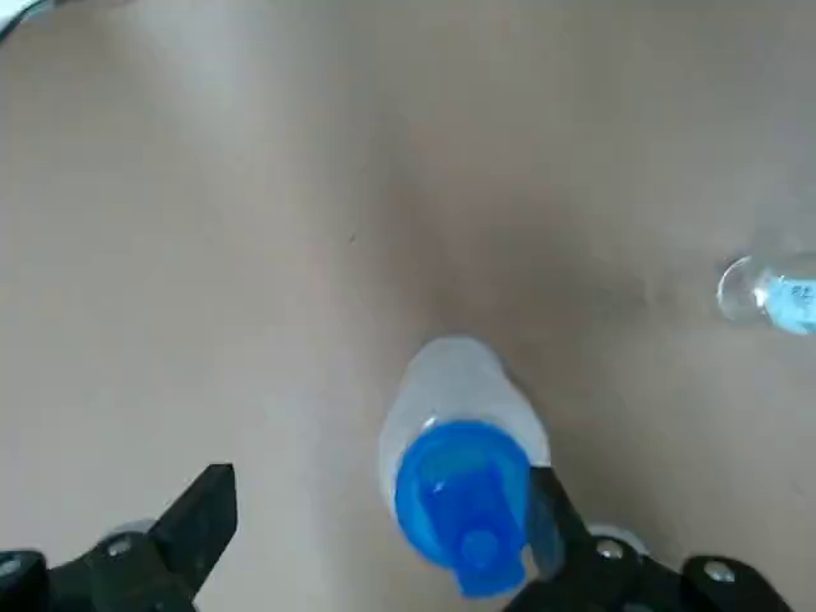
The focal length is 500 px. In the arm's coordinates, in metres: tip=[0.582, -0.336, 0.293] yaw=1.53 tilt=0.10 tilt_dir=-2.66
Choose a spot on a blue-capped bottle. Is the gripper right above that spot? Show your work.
Blue-capped bottle: at (463, 436)
Spot straight below the gripper: (406, 406)
Gap right in the image ≈ 0.027 m
Gap up in the image ≈ 0.000 m
Image right, in the arm's axes = (cos(yaw), sin(yaw)) = (cos(1.53), sin(1.53)) = (0.041, 0.999)
Image up, in the arm's axes = (-sin(yaw), cos(yaw)) = (-0.999, 0.041)
Move = gap right * image right + gap up * image up = 0.027 * (0.041, 0.999) + 0.000 * (-0.999, 0.041) = (0.001, 0.027) m
Goal = tip + move = (0.582, -0.336) + (0.001, 0.027) = (0.583, -0.309) m
Length of the move = sqrt(0.001^2 + 0.027^2) = 0.027 m
Lined up (within 0.02 m)? 0.027 >= 0.02, so no
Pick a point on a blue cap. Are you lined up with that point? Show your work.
Blue cap: at (463, 477)
Spot straight below the gripper: (406, 406)
Gap right in the image ≈ 0.027 m
Gap up in the image ≈ -0.012 m
Image right, in the arm's axes = (cos(yaw), sin(yaw)) = (cos(1.53), sin(1.53)) = (0.041, 0.999)
Image up, in the arm's axes = (-sin(yaw), cos(yaw)) = (-0.999, 0.041)
Move = gap right * image right + gap up * image up = 0.027 * (0.041, 0.999) + (-0.012) * (-0.999, 0.041) = (0.013, 0.026) m
Goal = tip + move = (0.582, -0.336) + (0.013, 0.026) = (0.595, -0.310) m
Length of the move = sqrt(0.013^2 + 0.026^2) = 0.029 m
Lined up (within 0.02 m)? 0.029 >= 0.02, so no
